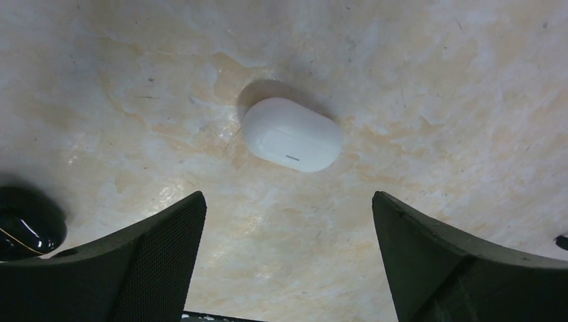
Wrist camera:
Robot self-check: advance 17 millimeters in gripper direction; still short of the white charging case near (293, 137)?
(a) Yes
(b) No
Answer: a
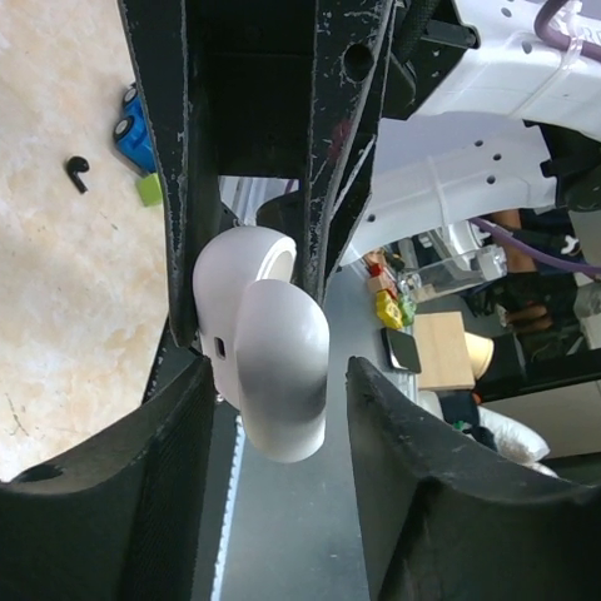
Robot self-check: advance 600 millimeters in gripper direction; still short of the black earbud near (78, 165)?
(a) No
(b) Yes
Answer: a
